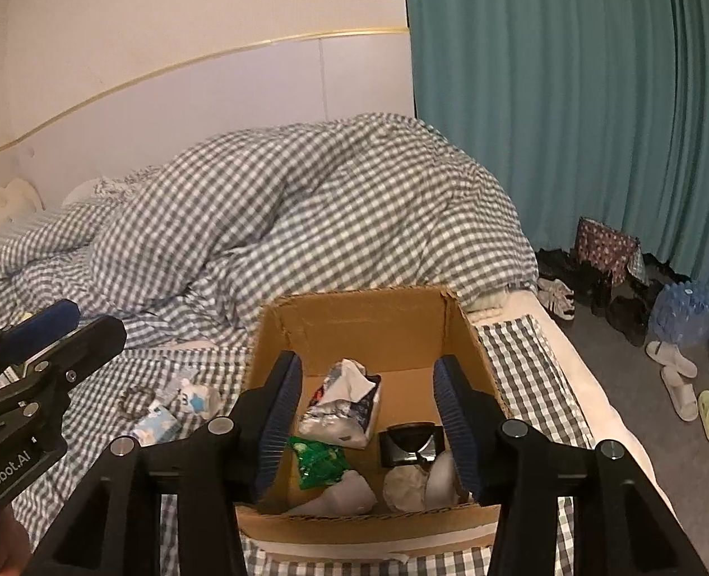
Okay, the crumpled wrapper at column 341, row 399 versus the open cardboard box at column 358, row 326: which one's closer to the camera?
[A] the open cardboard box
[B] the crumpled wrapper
[B] the crumpled wrapper

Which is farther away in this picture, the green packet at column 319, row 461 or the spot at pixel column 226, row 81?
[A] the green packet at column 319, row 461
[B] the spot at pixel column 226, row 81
[B] the spot at pixel column 226, row 81

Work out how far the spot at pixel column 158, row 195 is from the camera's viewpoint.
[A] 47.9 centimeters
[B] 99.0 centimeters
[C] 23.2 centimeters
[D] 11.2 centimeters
[A] 47.9 centimeters

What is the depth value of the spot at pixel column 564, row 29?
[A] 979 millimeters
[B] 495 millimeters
[A] 979 millimeters

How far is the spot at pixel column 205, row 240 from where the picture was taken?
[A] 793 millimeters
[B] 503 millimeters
[B] 503 millimeters

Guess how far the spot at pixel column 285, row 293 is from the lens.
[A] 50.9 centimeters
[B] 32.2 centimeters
[A] 50.9 centimeters

